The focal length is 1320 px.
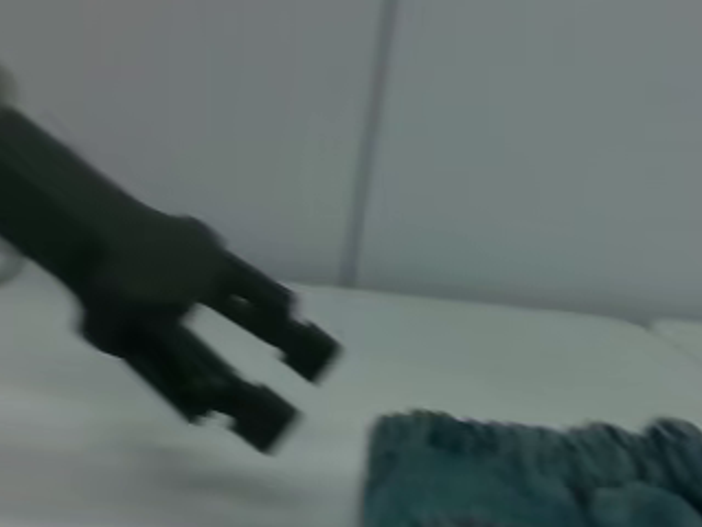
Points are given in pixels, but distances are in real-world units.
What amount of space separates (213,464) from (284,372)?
13.4 centimetres

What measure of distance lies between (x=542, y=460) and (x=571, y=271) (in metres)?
0.420

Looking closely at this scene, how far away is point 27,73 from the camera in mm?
759

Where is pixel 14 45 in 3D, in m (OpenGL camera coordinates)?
(-0.187, 0.121, -0.752)

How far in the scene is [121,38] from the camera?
0.761 metres

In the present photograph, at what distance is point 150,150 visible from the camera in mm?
787

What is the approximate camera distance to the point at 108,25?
75.7cm

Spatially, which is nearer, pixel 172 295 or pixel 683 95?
pixel 172 295

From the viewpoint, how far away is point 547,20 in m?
0.803

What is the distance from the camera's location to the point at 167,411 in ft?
1.870

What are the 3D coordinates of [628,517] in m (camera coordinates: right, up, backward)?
(0.091, -0.083, -0.434)

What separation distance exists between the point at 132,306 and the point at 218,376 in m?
0.039

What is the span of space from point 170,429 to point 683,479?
21.3 centimetres

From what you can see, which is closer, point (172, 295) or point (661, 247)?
point (172, 295)

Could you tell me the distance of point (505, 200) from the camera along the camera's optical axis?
84.0cm

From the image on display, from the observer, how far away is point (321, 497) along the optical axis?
1.665ft

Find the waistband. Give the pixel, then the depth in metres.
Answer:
(540, 446), 0.462 metres

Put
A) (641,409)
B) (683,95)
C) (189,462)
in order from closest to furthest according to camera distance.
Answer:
1. (189,462)
2. (641,409)
3. (683,95)
